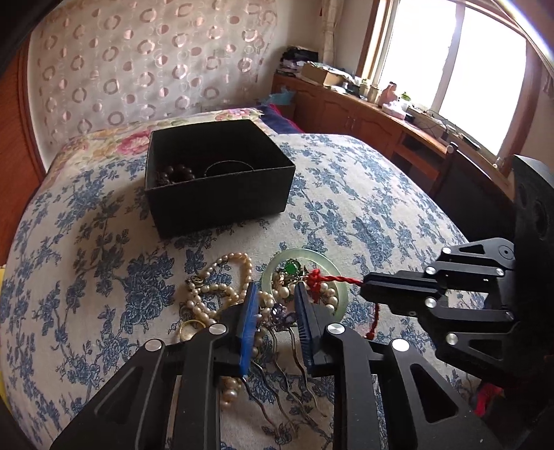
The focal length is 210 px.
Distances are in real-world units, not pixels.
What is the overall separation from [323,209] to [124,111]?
2055 millimetres

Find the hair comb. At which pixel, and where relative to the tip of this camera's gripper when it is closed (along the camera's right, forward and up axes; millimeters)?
(277, 317), offset (1, -7, -15)

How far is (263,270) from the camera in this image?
0.173 metres

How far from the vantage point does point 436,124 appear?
103.0cm

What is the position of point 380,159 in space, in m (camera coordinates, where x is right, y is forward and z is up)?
(0.212, 0.381, 0.157)

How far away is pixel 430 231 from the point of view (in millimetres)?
256

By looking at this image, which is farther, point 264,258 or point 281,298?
point 264,258

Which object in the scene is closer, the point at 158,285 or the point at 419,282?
the point at 419,282

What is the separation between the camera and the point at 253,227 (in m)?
0.203

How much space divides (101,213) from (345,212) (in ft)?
0.940

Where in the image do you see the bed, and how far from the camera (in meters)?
(364, 194), 0.276 meters

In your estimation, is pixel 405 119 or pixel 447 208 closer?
pixel 447 208

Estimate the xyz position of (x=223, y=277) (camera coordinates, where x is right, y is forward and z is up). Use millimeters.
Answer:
(-42, 163, -33)

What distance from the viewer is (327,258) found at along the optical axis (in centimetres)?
19.2

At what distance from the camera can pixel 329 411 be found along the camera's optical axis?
10.5 cm

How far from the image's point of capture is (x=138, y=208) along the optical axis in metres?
0.193

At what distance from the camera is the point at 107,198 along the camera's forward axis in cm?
19.5

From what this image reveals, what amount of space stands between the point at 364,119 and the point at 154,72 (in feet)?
5.759

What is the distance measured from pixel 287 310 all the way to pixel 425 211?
29.9 centimetres
